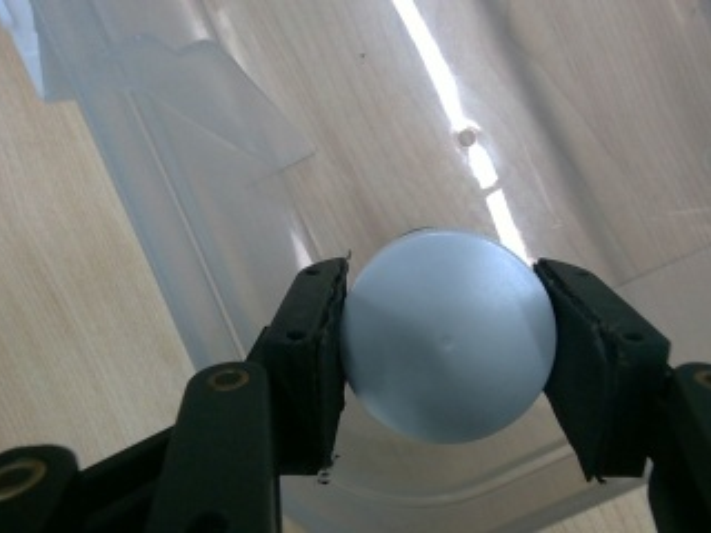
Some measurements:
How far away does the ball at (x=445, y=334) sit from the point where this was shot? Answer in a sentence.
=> The range from the camera to the ball at (x=445, y=334) is 3.2 in.
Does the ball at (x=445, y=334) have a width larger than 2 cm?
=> Yes
